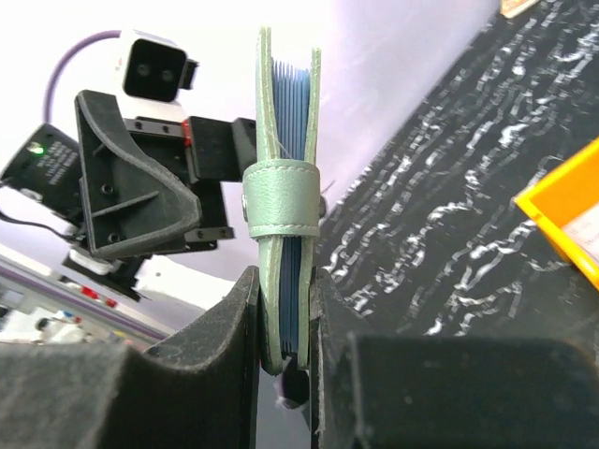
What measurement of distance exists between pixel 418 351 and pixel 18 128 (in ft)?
2.566

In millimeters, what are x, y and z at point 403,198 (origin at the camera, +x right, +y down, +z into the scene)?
(171, -42, 663)

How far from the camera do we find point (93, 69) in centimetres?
64.1

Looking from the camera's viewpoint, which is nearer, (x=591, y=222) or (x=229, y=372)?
(x=229, y=372)

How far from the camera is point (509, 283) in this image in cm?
43.9

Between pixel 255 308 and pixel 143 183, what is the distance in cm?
15.2

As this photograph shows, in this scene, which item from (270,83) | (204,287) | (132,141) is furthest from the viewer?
(204,287)

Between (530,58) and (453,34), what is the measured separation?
0.788 ft

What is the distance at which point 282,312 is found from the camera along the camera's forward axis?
11.9 cm

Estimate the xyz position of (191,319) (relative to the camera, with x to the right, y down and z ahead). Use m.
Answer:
(-0.224, 0.197, 0.843)

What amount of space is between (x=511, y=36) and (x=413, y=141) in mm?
242

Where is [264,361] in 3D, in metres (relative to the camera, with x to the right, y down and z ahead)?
(-0.009, 0.036, 0.106)

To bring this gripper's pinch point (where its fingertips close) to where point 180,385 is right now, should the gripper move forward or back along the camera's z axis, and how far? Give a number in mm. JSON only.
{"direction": "back", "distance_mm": 104}

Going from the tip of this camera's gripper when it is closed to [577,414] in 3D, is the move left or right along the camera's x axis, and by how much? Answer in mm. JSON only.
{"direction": "right", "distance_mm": 24}

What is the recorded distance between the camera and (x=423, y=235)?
582mm

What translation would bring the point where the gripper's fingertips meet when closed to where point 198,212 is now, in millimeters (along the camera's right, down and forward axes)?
(-44, -25, 47)

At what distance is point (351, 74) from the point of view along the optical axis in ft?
2.577

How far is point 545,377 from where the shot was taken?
0.100 ft

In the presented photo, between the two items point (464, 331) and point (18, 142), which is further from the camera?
point (18, 142)

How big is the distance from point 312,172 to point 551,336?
14.46 inches

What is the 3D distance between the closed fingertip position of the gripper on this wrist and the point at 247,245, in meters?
0.715

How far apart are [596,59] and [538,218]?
0.315 meters

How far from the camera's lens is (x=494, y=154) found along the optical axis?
0.566 metres

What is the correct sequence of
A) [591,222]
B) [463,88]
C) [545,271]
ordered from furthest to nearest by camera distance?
1. [463,88]
2. [545,271]
3. [591,222]

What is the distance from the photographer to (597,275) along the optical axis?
30.2cm

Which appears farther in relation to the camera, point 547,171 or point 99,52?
point 99,52

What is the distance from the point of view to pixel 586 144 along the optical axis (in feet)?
1.523
